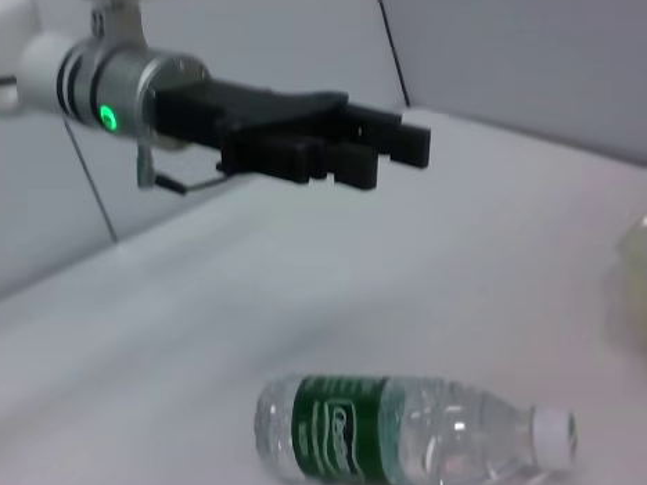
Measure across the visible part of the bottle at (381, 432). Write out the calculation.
Real size ≈ 17.6 cm
Endpoints: (254, 430), (575, 436)
Size in the image = √((575 - 254)² + (436 - 430)²) = 321 px
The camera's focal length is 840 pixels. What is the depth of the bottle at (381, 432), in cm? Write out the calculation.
Distance from the camera = focal length · real size / size in the image = 840 · 17.6 / 321 = 46.1 cm
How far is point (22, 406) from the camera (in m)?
0.710
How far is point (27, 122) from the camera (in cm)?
89.4
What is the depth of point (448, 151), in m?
0.899
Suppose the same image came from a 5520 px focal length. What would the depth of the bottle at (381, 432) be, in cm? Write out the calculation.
Distance from the camera = focal length · real size / size in the image = 5520 · 17.6 / 321 = 302.7 cm
